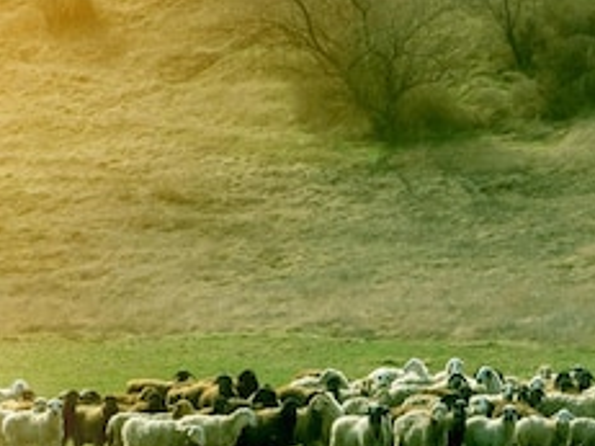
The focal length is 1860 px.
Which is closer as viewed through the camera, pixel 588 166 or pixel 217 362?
pixel 217 362

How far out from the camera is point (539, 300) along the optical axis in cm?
5422

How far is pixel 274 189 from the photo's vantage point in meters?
69.6

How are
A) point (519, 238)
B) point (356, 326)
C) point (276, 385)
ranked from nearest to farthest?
point (276, 385)
point (356, 326)
point (519, 238)

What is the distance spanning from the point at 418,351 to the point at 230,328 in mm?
6161

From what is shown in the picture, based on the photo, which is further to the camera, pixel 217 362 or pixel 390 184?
pixel 390 184

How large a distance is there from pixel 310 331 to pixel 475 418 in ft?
65.2

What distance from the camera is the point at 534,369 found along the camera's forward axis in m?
45.3

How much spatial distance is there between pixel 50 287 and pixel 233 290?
5825mm

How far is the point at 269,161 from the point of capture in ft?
241

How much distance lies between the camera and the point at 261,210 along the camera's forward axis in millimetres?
66910

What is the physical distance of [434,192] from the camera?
229ft

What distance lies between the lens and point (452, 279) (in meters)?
57.5

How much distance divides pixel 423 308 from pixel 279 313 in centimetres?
416

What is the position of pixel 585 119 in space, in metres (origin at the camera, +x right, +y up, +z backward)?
(12.20, 4.35, -78.95)

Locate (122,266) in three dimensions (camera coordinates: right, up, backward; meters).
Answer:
(-5.67, -1.42, -60.31)

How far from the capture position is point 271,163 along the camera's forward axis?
72.9m

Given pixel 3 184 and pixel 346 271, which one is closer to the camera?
pixel 346 271

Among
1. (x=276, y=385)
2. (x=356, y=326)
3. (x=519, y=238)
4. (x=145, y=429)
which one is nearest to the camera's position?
(x=145, y=429)

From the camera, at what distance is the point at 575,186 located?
228 ft

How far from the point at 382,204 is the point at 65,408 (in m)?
35.7

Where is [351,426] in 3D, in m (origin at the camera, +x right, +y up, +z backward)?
(0.93, -3.48, -31.78)

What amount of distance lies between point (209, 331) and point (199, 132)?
26.5 metres
